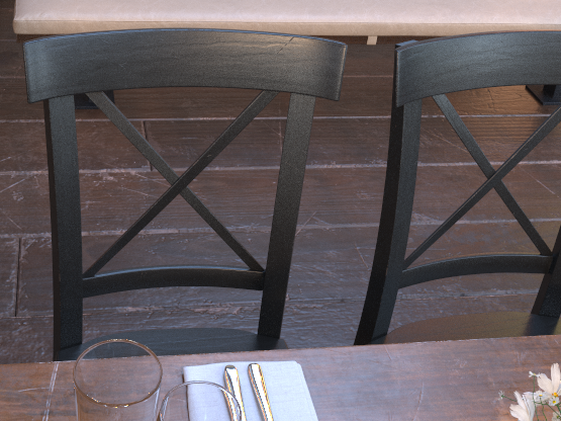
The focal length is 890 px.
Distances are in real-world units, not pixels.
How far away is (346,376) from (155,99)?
7.17 ft

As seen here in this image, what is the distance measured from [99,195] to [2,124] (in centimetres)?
53

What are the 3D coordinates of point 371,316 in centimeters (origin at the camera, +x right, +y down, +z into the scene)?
(16, 18, 163)

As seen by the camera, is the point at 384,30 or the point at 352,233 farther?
the point at 384,30

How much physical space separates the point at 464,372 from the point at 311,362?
200 mm

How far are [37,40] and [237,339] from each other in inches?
25.8

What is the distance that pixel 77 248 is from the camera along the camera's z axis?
1431 mm

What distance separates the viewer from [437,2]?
3.20 m

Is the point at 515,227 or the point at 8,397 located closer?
the point at 8,397

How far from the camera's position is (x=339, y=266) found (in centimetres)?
255

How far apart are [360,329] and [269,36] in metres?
0.60

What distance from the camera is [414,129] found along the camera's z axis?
1.44 metres

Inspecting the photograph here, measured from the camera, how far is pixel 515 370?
48.6 inches

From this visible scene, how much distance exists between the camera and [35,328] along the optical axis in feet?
7.24

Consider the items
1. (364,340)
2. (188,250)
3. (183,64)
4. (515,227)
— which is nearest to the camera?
(183,64)

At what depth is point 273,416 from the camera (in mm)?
1107

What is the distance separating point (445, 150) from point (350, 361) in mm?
2036

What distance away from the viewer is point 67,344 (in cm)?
153

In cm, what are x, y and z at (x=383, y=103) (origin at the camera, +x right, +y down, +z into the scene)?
(39, -40, 338)

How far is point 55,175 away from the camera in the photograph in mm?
1345

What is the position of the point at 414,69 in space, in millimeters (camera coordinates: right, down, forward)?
(205, -216, 1370)

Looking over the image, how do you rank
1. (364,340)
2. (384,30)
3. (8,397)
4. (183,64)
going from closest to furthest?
(8,397) → (183,64) → (364,340) → (384,30)

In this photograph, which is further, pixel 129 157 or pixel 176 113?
pixel 176 113
